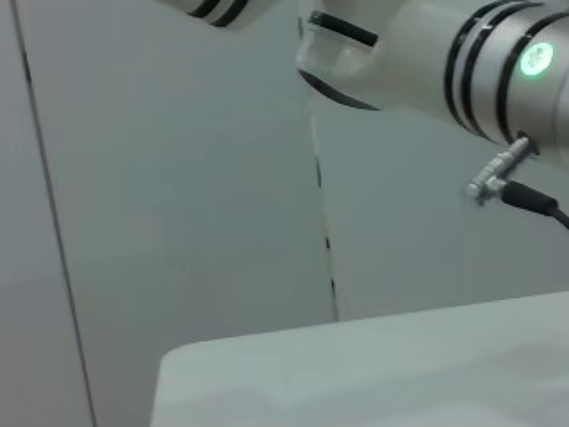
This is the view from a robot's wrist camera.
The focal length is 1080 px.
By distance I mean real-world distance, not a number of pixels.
spatial distance the spot at (54, 115) to the spot at (446, 365): 100 centimetres
lens-to-spot at (446, 365) distance: 67 centimetres
camera depth of the spot at (546, 418): 57 centimetres
the spot at (8, 90) range from camera: 154 centimetres
the spot at (232, 88) z-depth: 152 centimetres
depth of the spot at (423, 249): 156 centimetres
range the spot at (8, 90) to the spot at (257, 75): 35 centimetres
